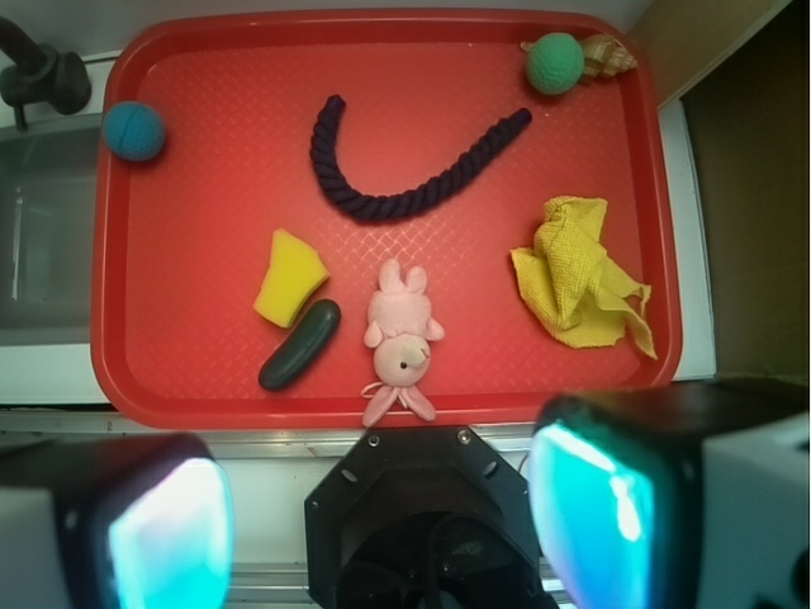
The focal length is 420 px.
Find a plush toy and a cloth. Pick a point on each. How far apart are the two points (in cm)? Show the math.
Plush toy: at (401, 329), depth ~ 28.2 cm
Cloth: at (573, 286), depth ~ 28.2 cm
Gap in the image plane ~ 12.1 cm
Depth gap = 28.2 - 28.2 = 0.0 cm
Straight-line distance = sqrt(gap in the image plane**2 + depth gap**2) = sqrt(12.1**2 + 0.0**2) = 12.1 cm
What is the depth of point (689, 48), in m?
0.27
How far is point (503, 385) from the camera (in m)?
0.31
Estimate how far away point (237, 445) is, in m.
0.30
